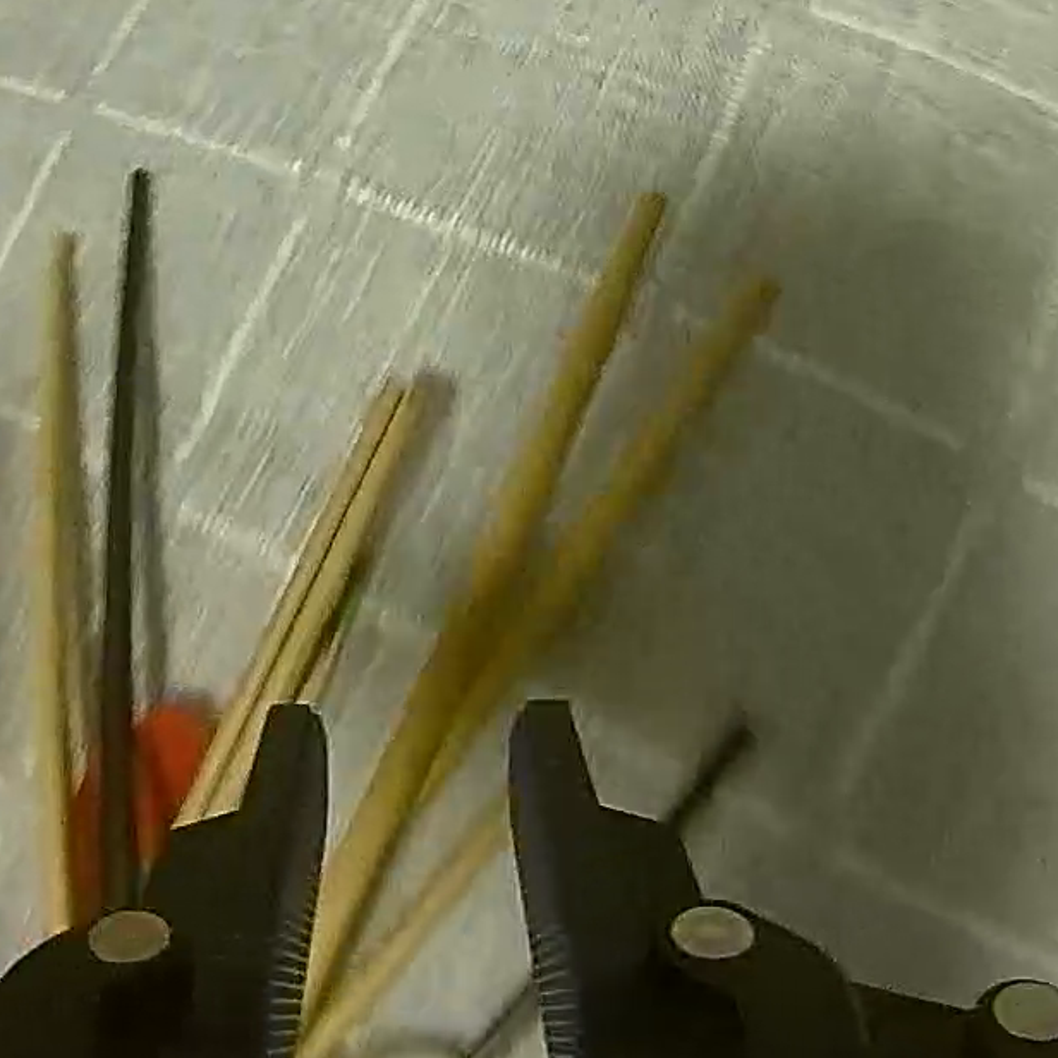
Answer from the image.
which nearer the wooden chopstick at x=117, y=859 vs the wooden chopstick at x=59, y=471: the wooden chopstick at x=117, y=859
